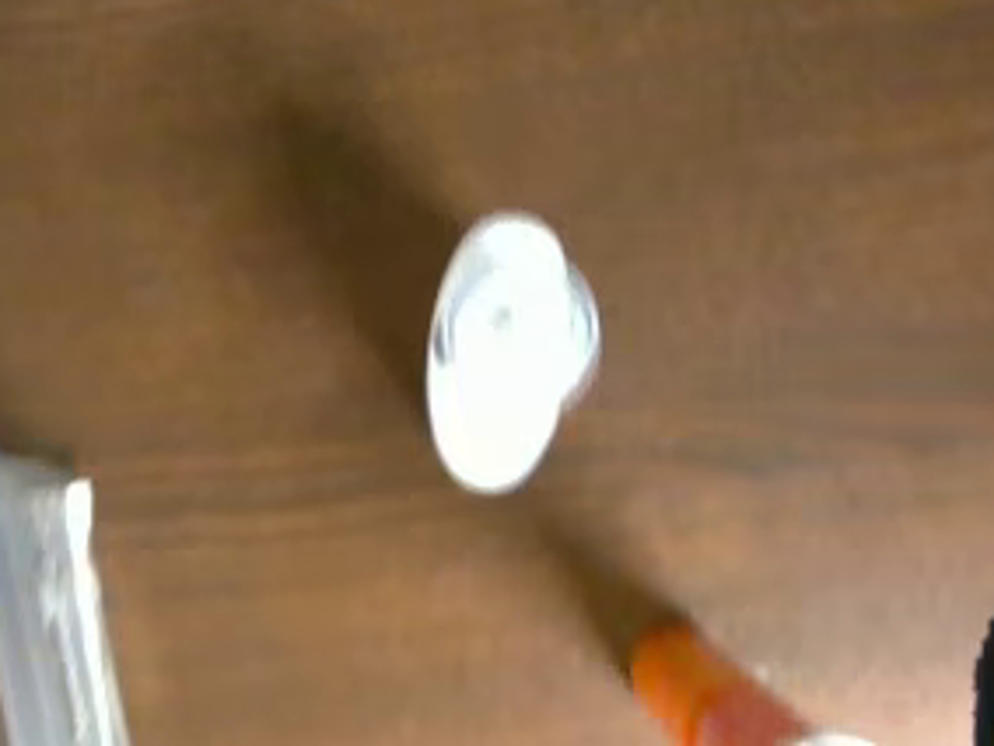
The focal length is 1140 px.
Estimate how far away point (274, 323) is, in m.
0.362
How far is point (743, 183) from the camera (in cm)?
35.7
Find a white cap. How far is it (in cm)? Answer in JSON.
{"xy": [512, 316], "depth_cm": 21.8}
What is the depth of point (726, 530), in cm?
34.5
